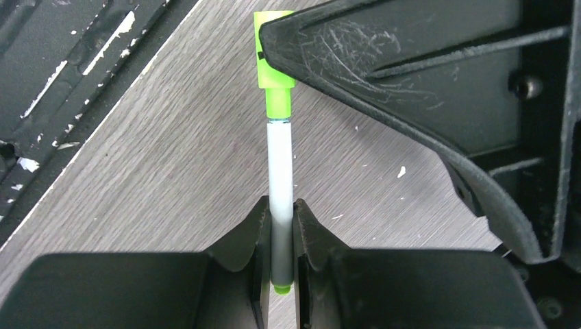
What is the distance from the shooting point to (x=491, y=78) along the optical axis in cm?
9.1

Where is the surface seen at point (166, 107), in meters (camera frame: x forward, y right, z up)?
(0.173, -0.070, 0.035)

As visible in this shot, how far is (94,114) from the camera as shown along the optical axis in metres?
0.164

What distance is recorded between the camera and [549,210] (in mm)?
95

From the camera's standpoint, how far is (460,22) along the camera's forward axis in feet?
0.282

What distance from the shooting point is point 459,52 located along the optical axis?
0.086 metres

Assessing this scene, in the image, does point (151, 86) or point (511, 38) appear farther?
point (151, 86)

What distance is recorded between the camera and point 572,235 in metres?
0.094

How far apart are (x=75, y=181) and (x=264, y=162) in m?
0.116

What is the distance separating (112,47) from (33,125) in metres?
0.060

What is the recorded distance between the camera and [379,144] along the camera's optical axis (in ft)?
0.743

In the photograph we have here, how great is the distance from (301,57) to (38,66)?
0.461ft

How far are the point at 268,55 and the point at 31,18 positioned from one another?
0.128m

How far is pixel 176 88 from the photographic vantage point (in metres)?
0.169

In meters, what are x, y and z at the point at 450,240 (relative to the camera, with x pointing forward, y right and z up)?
(0.304, 0.169, -0.075)

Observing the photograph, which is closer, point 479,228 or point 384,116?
point 384,116

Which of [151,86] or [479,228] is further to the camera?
[479,228]

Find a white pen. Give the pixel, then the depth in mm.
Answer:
(279, 165), 109 mm
